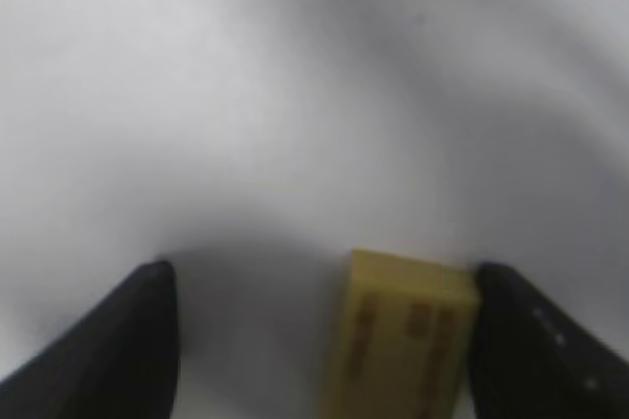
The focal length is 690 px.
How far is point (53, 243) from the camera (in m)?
0.121
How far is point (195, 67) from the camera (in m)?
0.114
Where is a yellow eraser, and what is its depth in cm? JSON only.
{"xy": [401, 377], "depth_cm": 11.4}
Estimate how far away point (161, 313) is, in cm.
10.7
